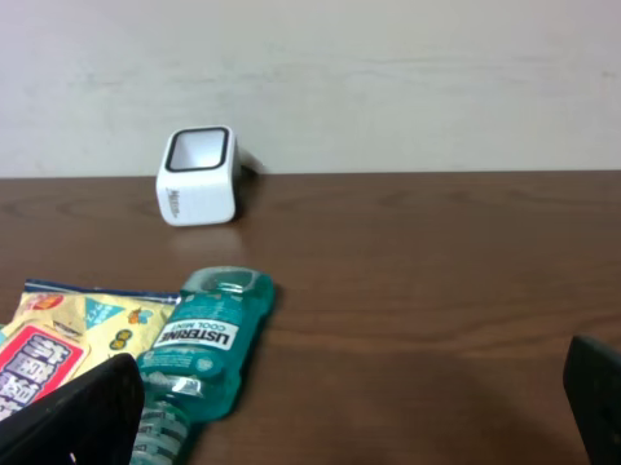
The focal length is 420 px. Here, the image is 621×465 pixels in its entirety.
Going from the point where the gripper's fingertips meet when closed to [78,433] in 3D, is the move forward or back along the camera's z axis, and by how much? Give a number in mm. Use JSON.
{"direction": "back", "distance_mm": 17}

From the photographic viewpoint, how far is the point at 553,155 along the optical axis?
542mm

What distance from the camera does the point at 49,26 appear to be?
575 millimetres

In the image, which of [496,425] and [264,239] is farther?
[264,239]

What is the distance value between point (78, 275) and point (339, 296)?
27.1 centimetres

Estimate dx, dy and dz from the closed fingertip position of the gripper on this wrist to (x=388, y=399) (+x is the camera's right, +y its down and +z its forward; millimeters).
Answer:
(46, 79, 186)

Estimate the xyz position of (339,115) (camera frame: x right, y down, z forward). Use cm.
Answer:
(4.1, -15.9, 56.7)

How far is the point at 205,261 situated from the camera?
1.463 feet

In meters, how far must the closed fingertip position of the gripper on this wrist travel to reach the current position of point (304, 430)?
0.197

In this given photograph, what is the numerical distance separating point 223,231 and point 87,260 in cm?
14.5

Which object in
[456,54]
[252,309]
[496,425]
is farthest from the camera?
[456,54]

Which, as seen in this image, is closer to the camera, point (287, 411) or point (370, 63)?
point (287, 411)

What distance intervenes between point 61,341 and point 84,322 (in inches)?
0.95

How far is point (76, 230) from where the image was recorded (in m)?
0.531

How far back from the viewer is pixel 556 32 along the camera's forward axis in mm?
469

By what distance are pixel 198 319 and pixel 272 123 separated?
357 millimetres

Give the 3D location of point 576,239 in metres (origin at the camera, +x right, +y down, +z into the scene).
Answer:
(0.277, 0.007, 0.416)

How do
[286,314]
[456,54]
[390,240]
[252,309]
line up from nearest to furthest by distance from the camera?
[252,309], [286,314], [390,240], [456,54]

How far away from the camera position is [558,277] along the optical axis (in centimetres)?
36.7

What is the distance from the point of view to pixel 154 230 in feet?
1.685

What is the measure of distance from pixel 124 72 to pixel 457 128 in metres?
0.457

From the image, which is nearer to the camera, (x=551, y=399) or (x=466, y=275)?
(x=551, y=399)

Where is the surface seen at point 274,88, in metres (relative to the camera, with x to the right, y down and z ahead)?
(-0.046, -0.192, 0.563)

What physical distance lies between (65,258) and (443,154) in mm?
480

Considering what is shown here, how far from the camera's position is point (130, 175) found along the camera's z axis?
0.672m

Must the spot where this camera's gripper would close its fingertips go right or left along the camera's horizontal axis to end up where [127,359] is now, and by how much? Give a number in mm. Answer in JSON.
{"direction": "left", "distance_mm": 47}

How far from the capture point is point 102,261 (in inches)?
18.28
